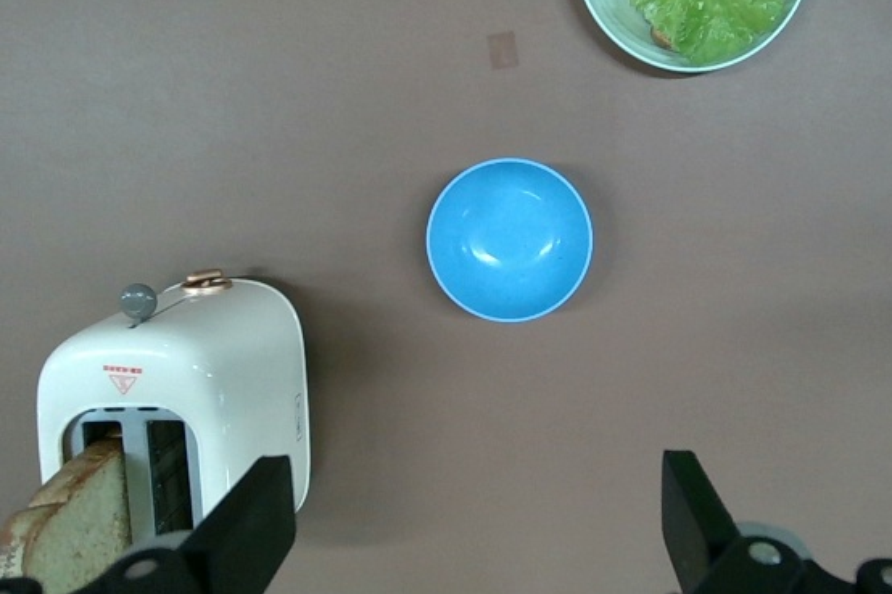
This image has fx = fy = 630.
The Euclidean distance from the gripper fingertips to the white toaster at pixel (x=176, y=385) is 329 millimeters.
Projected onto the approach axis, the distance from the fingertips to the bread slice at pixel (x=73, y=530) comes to 204 millimeters.
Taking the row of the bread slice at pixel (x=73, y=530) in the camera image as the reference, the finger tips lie above it.
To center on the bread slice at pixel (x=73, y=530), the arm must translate left.
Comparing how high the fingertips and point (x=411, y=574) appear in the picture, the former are higher.
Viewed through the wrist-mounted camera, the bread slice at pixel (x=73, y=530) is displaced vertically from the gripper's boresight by 142 millimeters down.
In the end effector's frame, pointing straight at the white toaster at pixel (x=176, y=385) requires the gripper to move down.
